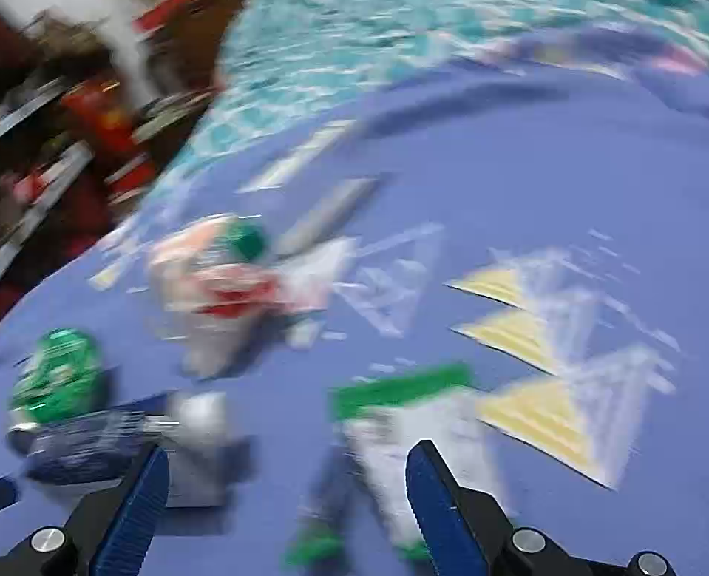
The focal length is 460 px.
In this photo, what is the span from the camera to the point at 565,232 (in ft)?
0.826

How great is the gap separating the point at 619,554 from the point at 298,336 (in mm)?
212

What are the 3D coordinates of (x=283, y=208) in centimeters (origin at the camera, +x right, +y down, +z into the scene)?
(-5.2, -6.0, 33.5)

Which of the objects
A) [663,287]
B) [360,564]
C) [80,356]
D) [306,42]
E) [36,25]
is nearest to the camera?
[360,564]

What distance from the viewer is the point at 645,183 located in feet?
0.826

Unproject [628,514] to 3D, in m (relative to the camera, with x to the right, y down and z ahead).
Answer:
(0.104, 0.077, 0.130)

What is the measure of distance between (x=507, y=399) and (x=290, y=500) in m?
0.108

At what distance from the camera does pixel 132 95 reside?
209.4cm

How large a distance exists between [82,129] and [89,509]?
7.253 feet

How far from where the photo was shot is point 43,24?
64.10 inches

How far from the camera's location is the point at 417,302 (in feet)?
0.846

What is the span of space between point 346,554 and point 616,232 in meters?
0.222

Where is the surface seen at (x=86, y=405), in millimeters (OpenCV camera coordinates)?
(-183, 78, 266)

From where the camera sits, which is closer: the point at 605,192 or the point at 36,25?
the point at 605,192

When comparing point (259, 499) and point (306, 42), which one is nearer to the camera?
point (259, 499)

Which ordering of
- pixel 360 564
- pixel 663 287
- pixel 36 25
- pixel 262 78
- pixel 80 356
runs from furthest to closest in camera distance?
pixel 36 25 → pixel 262 78 → pixel 80 356 → pixel 663 287 → pixel 360 564

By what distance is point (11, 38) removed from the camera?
52.39 inches

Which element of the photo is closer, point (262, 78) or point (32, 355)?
point (32, 355)

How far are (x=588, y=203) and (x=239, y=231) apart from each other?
0.777 feet

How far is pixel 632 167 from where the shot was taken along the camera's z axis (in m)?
0.269

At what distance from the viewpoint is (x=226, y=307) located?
10.01 inches

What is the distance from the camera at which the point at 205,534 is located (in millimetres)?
189

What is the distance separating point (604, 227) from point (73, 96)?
7.150 feet
